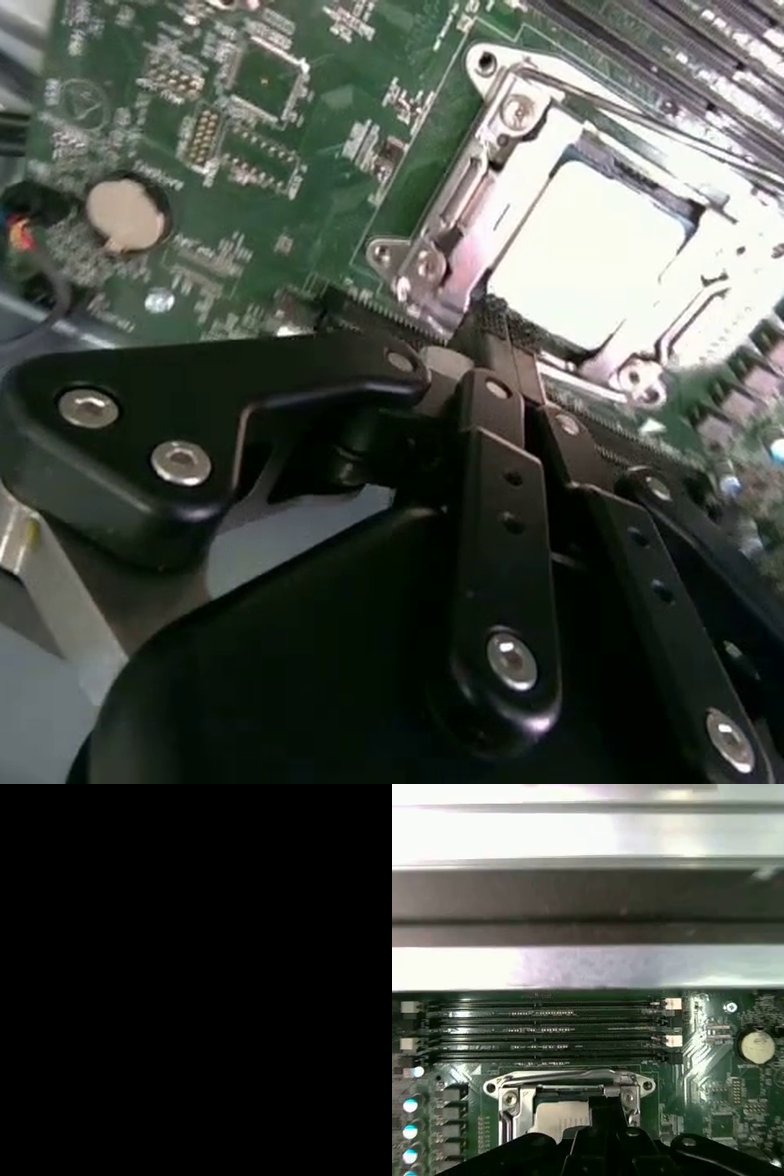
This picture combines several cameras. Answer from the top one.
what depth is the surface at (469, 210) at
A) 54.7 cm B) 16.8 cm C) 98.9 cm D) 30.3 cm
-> B
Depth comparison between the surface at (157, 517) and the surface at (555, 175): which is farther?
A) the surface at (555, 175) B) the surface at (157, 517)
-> A
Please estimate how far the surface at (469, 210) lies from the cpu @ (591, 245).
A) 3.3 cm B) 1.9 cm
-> A
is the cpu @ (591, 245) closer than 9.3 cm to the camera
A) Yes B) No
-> B
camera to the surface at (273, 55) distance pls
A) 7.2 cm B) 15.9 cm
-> B
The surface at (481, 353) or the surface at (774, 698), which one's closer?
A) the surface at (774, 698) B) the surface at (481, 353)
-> A
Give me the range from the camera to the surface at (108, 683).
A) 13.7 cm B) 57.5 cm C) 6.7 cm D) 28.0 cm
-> C
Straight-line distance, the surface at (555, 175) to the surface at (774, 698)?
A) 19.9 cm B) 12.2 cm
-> B
